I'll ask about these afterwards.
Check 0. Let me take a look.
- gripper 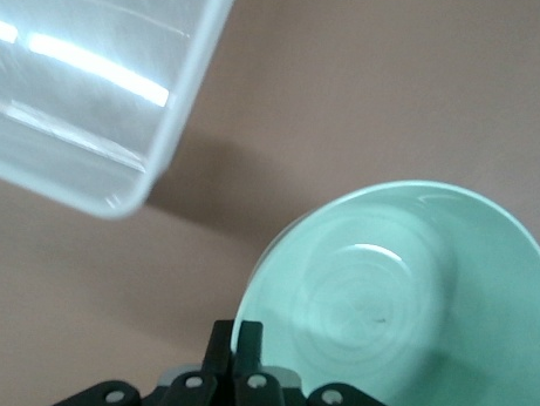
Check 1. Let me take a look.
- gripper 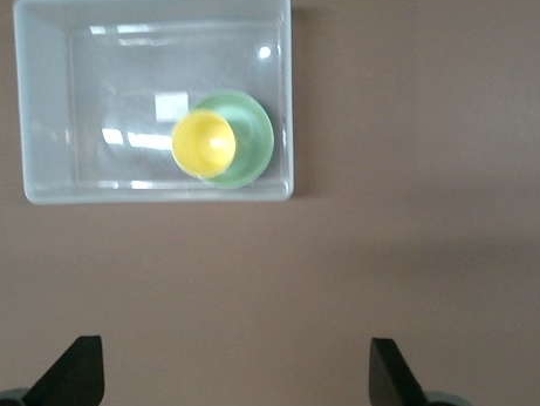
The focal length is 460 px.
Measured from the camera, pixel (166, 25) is 23.6 in away.
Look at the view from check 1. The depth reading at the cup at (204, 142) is 19.8 in.
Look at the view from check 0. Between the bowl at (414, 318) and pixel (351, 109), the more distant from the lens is pixel (351, 109).
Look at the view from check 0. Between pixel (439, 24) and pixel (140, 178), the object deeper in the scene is pixel (439, 24).
